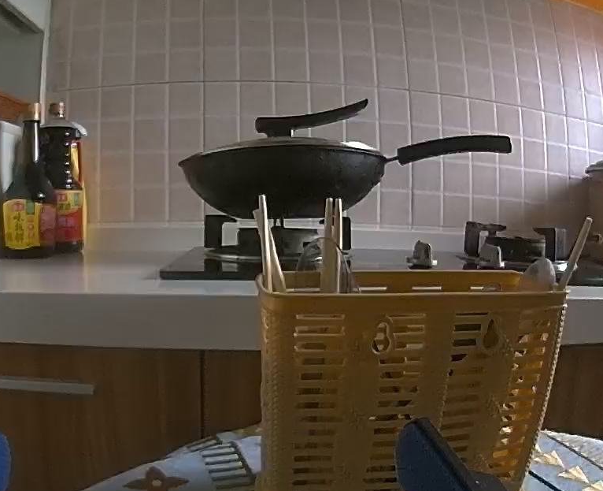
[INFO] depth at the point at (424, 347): 9.8 inches
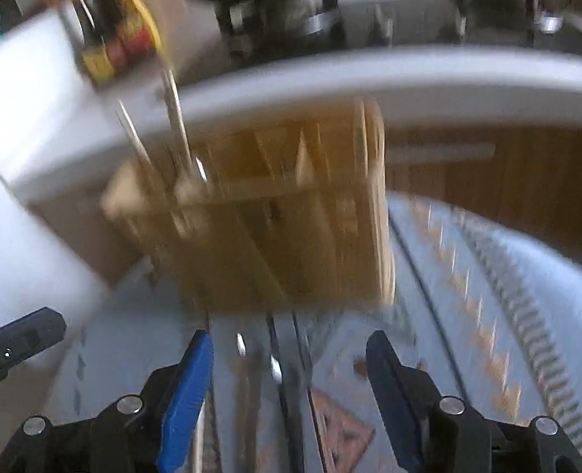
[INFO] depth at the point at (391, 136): 13.9 inches
